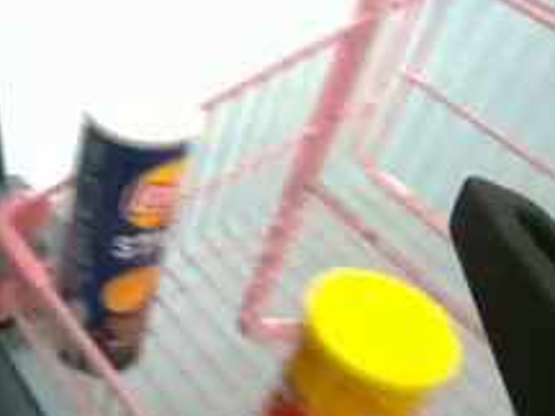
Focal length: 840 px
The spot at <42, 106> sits 178cm from the camera.
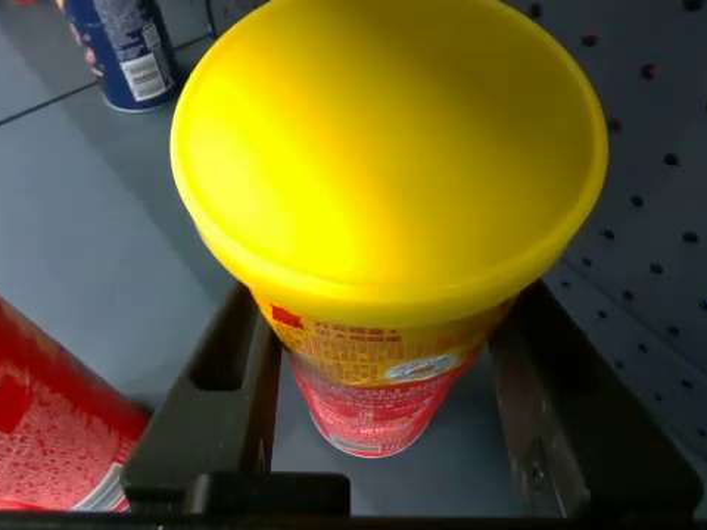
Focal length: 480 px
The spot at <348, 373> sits 10cm from the camera.
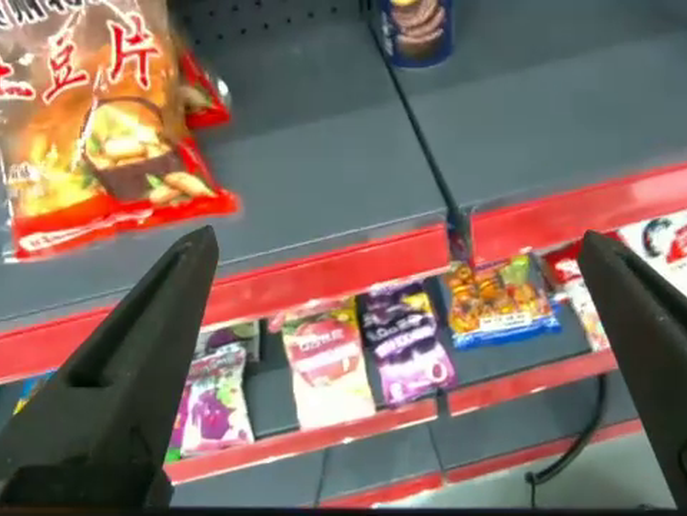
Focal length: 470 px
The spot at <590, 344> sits 68cm from the camera.
